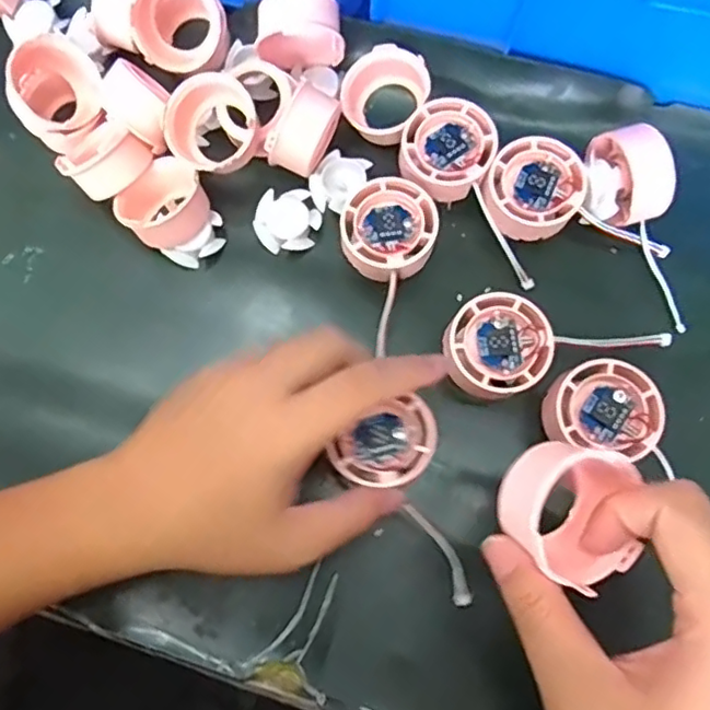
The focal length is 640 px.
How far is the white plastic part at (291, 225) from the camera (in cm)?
39.5
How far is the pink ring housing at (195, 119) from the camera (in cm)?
37.8
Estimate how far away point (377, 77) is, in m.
0.381
